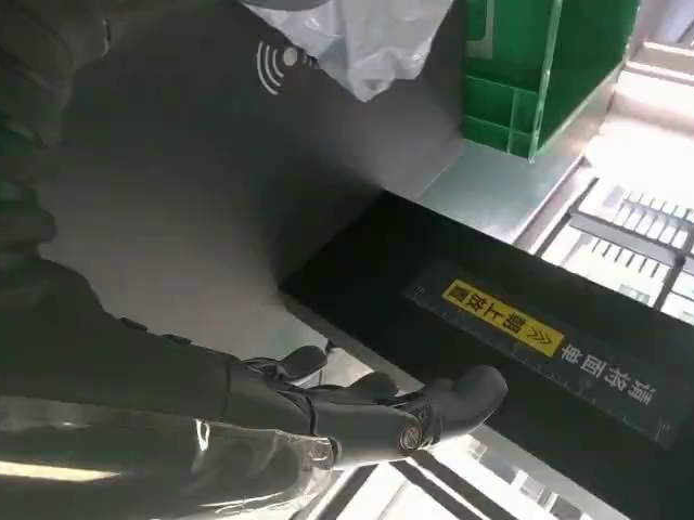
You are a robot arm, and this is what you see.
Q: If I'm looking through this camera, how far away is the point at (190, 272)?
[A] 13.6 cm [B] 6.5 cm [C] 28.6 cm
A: C
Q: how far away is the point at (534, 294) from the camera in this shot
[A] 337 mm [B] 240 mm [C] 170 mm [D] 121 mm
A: A
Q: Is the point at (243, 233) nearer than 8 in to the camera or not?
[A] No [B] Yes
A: A
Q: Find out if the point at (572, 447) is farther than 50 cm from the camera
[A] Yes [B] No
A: B
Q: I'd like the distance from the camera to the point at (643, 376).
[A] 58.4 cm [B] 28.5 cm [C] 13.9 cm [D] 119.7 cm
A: B
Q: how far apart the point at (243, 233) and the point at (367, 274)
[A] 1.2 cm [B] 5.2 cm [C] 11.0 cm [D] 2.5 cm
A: C
